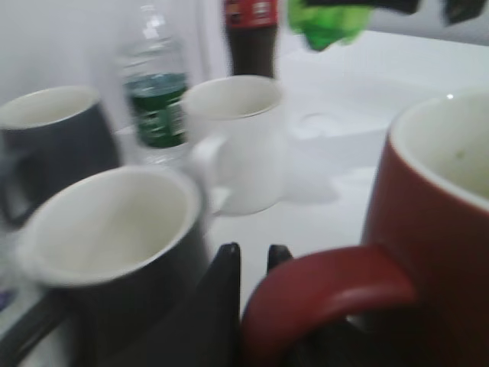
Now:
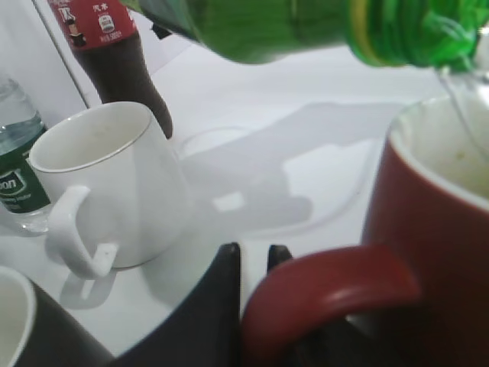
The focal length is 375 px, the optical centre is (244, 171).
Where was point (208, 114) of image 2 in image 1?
[313, 110]
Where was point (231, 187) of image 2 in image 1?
[326, 177]
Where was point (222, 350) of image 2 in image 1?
on the gripper
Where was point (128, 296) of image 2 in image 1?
[226, 236]
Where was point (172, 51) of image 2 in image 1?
[288, 48]
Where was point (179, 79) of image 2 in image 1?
[290, 73]
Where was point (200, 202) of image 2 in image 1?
[296, 182]
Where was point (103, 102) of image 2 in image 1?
[232, 75]
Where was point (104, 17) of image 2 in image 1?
[260, 4]
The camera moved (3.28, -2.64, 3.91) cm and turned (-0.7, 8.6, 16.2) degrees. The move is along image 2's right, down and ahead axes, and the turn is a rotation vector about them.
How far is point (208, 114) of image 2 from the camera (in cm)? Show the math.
Same point in image 1: (313, 110)
Lens distortion: small
With the camera's turn undone = (313, 110) rotated by (0.7, -8.6, -16.2) degrees = (237, 97)
Shift in x = 237 - 208 = 29 px
Pixels from centre = 237 - 244 = -7 px
Depth = (focal length · move right - pixels from centre · move ahead) / shift = (375 · 3.28 - (-7) · 3.91) / 29 = (1230 - (-27.37)) / 29 = 1257.37 / 29 = 43.4 cm
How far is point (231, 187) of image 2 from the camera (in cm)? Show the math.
Same point in image 1: (326, 177)
Lens distortion: small
With the camera's turn undone = (326, 177) rotated by (0.7, -8.6, -16.2) degrees = (267, 158)
Shift in x = 267 - 231 = 36 px
Pixels from centre = 267 - 244 = 23 px
Depth = (focal length · move right - pixels from centre · move ahead) / shift = (375 · 3.28 - 23 · 3.91) / 36 = (1230 - 89.93) / 36 = 1140.07 / 36 = 31.7 cm
